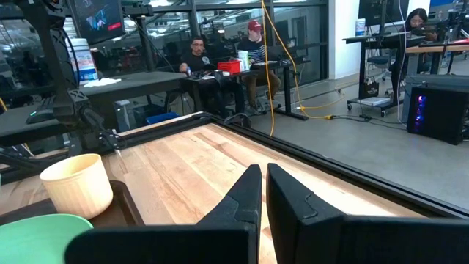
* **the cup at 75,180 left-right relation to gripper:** left
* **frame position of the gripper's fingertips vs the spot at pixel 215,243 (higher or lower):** higher
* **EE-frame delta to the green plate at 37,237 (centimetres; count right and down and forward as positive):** -30.7, 21.3, 17.1
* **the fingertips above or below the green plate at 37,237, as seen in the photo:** above
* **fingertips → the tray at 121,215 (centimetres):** 38.1
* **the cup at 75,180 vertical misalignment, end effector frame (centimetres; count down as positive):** 14.5
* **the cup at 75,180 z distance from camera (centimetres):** 36.4
